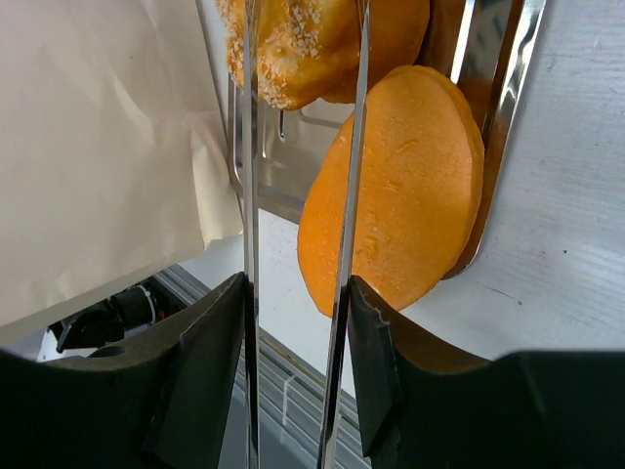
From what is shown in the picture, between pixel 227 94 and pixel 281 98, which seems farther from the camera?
pixel 227 94

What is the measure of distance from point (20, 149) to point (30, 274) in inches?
3.53

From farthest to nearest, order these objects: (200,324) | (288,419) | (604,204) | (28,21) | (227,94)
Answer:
(288,419)
(227,94)
(28,21)
(604,204)
(200,324)

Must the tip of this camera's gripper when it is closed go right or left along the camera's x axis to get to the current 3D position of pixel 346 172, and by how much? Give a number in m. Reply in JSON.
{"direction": "right", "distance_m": 0.025}

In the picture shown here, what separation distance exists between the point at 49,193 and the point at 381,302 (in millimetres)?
276

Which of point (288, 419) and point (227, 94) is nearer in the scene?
point (227, 94)

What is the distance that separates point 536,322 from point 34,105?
361 mm

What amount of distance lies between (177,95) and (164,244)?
0.450ft

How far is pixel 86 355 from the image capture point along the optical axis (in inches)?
21.27

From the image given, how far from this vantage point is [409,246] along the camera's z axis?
20.7cm

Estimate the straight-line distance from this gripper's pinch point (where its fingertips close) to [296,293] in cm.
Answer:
22.8

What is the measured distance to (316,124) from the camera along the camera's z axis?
0.31 metres

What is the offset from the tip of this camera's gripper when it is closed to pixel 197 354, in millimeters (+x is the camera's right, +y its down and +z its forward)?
(-20, 9, -64)

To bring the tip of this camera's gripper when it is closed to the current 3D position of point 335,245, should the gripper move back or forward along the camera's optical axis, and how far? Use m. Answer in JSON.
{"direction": "forward", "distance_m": 0.079}

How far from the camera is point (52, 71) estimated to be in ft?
0.90

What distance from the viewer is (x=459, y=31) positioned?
21.6 cm

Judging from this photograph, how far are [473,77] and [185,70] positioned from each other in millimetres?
259

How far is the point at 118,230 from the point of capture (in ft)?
1.05

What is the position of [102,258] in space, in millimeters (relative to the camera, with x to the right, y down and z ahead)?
(-175, 15, 315)

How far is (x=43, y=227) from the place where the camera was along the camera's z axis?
280mm

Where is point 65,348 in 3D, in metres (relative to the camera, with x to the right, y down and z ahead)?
(-0.340, 0.148, 0.520)

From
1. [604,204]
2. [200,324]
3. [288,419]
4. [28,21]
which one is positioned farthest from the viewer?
[288,419]

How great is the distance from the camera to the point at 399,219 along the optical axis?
0.21 m

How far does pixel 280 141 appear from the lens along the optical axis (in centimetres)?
34.0

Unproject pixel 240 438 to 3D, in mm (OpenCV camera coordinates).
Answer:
(-100, 276, 529)

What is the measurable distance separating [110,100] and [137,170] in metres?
0.06

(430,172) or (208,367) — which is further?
(430,172)
